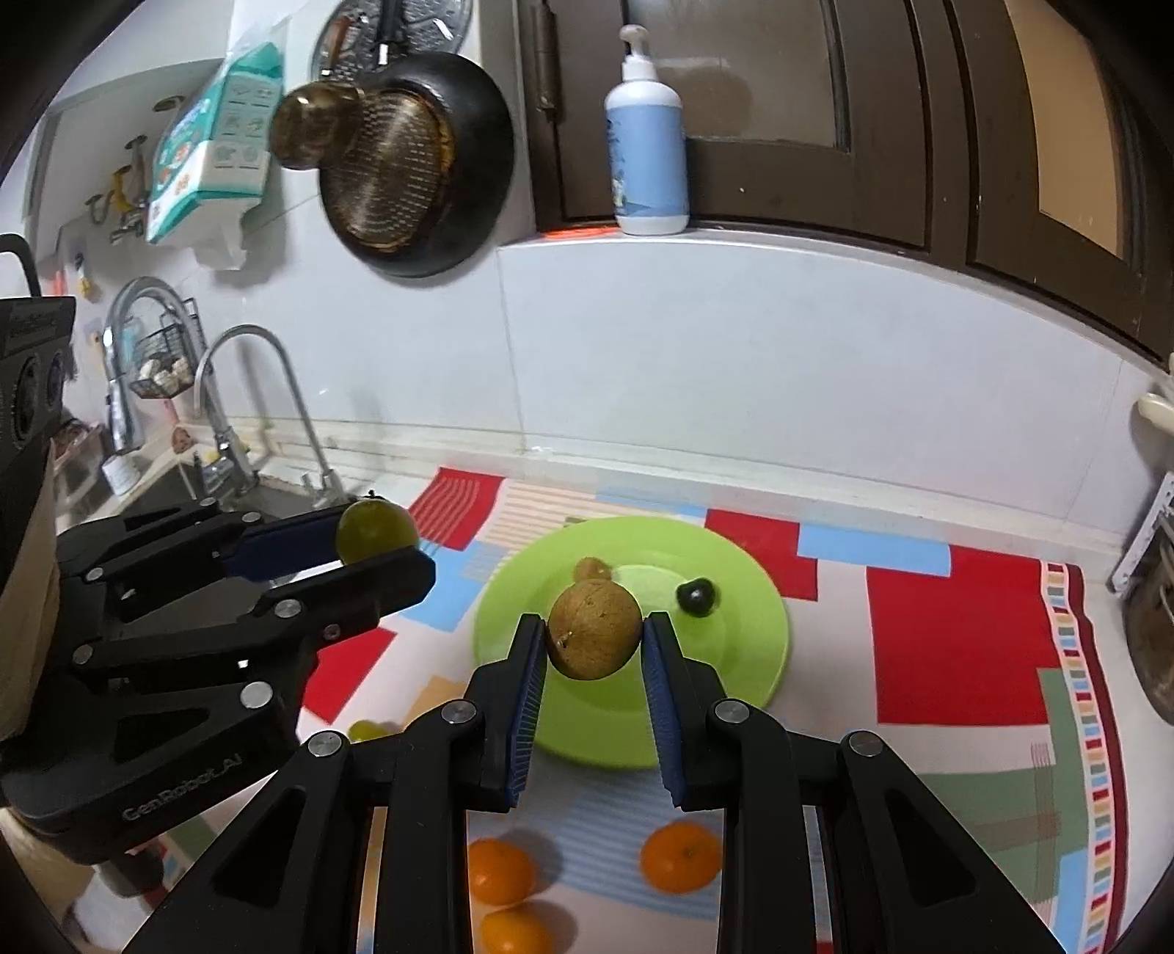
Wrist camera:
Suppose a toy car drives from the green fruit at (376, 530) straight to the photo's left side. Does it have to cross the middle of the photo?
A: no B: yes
A
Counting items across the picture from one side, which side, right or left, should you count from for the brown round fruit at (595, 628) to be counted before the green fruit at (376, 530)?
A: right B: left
A
